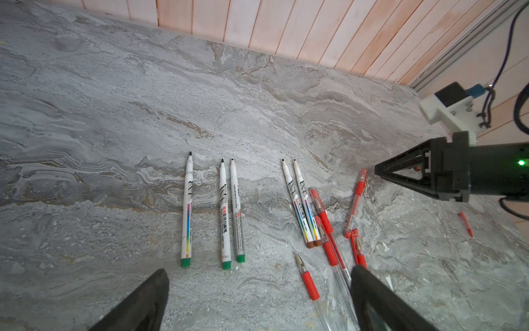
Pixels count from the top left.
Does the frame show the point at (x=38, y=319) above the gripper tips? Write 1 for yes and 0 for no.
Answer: 0
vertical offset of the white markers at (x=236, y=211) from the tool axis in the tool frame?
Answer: 6.2 cm down
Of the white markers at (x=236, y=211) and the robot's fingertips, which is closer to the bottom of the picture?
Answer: the robot's fingertips
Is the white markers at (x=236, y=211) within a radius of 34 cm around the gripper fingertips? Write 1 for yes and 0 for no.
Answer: 1
